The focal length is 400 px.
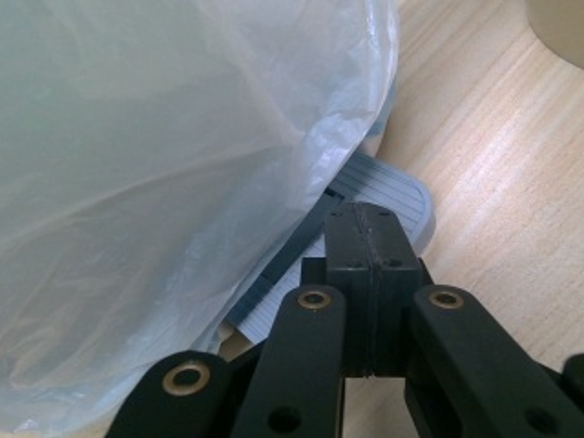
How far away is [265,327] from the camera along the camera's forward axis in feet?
0.332

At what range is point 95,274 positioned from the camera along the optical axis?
0.084 m

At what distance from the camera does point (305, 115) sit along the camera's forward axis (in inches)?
3.95

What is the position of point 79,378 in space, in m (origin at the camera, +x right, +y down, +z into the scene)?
(-0.051, 0.038, 0.099)

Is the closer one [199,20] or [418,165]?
[199,20]

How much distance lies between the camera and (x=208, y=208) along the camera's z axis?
0.092 meters

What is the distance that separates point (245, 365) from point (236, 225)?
0.045m

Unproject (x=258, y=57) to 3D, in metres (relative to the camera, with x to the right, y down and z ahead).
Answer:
(-0.007, -0.034, 0.085)

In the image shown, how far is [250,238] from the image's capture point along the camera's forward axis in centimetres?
10.5

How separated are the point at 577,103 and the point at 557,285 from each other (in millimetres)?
63

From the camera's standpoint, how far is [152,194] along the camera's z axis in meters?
0.078

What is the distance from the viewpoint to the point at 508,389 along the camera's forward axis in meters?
0.047

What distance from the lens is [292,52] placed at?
0.295 feet

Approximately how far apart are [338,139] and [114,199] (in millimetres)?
56

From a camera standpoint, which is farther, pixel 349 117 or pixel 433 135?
pixel 433 135

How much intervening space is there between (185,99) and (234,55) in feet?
0.034

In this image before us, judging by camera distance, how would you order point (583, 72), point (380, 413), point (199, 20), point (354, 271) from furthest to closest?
point (583, 72), point (380, 413), point (354, 271), point (199, 20)

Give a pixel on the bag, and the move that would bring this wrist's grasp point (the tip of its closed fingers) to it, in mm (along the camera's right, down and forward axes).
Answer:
(121, 183), offset (-48, -14, -43)
